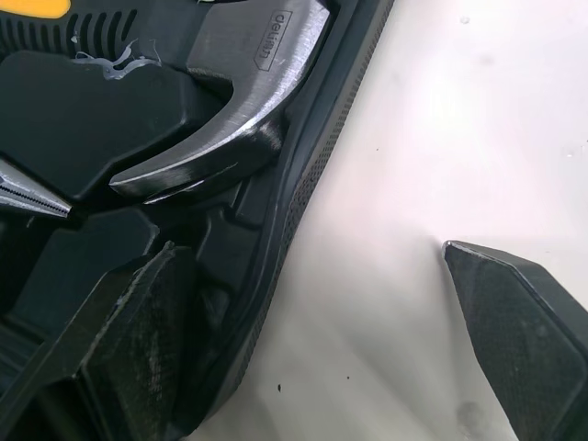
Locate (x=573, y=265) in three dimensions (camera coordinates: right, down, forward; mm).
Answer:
(78, 12, 98)

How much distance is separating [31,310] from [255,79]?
0.087m

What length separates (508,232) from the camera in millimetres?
103

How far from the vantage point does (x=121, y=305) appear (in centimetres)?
6.4

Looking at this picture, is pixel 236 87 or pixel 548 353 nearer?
pixel 548 353

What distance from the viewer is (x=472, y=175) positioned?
109 millimetres

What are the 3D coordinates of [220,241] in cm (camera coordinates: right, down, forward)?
(-2.0, 0.5, 9.8)

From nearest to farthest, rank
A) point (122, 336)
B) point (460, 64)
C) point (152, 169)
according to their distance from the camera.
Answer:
point (122, 336) < point (152, 169) < point (460, 64)

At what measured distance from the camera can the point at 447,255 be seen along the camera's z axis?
100 millimetres

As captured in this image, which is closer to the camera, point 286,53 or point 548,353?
point 548,353

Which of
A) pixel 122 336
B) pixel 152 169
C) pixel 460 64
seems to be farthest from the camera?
pixel 460 64

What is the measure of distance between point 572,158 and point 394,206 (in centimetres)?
5.3

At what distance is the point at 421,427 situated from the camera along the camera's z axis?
3.71 inches

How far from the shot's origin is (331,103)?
9.0cm

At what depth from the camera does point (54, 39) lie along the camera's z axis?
0.119 m

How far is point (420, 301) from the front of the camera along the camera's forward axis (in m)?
0.102

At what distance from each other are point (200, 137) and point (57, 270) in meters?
0.055

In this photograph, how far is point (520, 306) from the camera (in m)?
0.068

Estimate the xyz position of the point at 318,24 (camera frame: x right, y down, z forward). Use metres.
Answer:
(0.006, -0.051, 0.093)

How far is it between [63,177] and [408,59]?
0.369 feet

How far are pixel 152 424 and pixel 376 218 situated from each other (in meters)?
0.078

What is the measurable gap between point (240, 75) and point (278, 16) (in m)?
0.019

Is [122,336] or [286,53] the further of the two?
[286,53]
